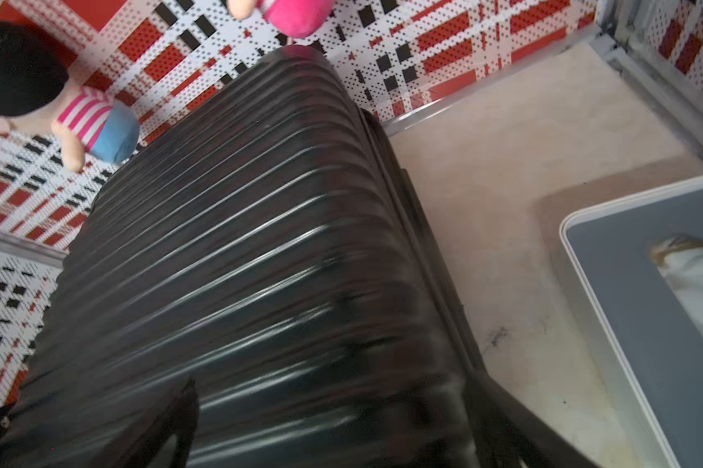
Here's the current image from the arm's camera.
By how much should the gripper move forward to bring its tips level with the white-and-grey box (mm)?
90
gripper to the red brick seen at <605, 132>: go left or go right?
No red brick in view
